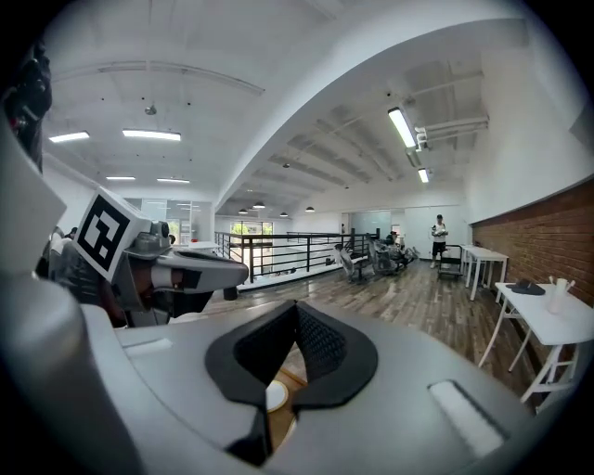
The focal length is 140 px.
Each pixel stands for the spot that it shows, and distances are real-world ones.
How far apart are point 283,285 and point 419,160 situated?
4.132 m

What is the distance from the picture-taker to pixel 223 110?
217.7cm

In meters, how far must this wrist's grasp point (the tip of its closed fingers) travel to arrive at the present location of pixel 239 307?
2.096

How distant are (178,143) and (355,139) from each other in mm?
4964

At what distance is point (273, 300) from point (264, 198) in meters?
4.472

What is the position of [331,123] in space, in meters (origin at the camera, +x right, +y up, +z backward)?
(0.744, 2.294, -2.492)

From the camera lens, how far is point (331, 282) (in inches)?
112.63

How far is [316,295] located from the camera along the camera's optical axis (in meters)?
2.255

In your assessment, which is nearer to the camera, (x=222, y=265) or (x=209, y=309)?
(x=222, y=265)

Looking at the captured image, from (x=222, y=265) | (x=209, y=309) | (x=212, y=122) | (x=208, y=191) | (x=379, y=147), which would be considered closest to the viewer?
(x=222, y=265)

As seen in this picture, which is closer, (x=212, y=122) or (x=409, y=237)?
(x=212, y=122)

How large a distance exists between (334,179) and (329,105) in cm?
504.7

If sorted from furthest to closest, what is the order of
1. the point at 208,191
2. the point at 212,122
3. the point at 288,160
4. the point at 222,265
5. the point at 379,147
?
the point at 208,191, the point at 288,160, the point at 379,147, the point at 212,122, the point at 222,265

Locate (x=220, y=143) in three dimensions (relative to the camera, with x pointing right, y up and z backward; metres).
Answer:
(-2.177, 2.543, -3.331)

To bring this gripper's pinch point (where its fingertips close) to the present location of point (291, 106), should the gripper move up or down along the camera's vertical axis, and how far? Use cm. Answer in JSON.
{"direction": "up", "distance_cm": 126.4}

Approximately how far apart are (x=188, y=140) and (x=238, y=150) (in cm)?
190.4

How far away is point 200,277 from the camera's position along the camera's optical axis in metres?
0.123

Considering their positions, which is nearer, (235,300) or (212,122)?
(235,300)

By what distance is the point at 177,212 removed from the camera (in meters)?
4.669

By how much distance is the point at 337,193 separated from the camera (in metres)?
5.915

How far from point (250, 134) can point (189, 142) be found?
258.2cm

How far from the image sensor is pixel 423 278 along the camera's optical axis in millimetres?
2591

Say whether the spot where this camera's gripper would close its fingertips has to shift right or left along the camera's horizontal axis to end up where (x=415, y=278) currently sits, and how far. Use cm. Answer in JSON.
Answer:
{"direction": "right", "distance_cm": 282.6}

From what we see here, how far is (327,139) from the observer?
324.0cm

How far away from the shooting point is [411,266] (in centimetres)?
370.2

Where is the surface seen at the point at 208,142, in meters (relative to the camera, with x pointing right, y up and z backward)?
(-2.519, 2.566, -3.214)

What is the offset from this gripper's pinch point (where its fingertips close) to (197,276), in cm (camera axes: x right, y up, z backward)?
(-9.3, 0.9, -1.4)
